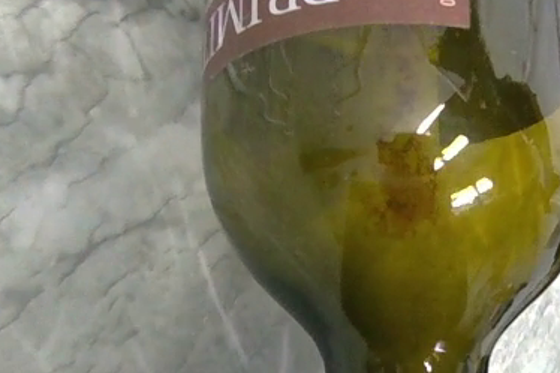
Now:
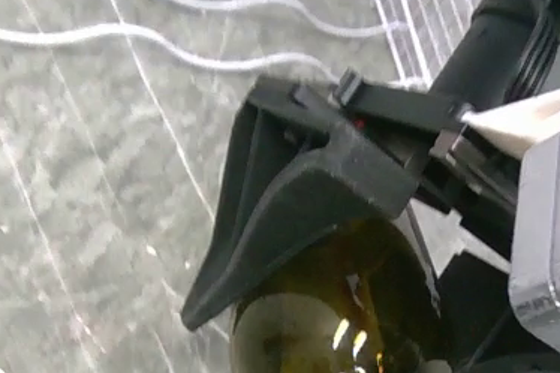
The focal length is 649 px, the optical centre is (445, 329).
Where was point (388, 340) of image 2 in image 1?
moved
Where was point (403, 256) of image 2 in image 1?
moved
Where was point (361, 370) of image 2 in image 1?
moved
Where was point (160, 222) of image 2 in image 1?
out of view
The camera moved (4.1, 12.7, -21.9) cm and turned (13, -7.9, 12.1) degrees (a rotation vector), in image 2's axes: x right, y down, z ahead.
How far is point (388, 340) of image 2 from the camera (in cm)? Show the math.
Match in image 1: it moved, so can't triangulate
Depth ≈ 19.1 cm
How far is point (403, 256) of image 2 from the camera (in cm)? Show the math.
Match in image 1: it moved, so can't triangulate
Depth ≈ 20.2 cm
